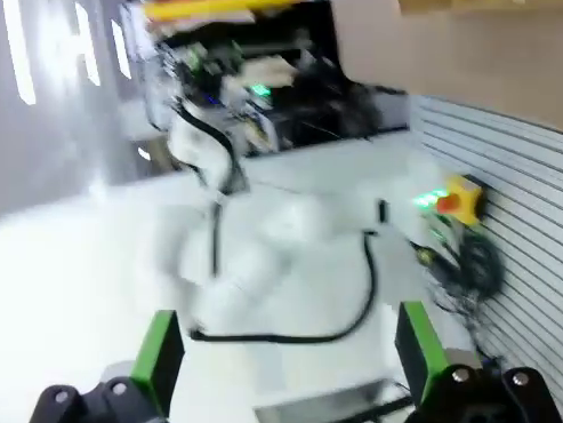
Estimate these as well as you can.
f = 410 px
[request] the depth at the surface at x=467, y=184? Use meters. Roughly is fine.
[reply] around 0.77 m
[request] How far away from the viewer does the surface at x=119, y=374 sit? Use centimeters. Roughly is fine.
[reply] around 10 cm
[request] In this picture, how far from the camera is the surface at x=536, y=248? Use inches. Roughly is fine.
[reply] around 25 in
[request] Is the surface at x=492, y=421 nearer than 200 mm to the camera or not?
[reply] yes
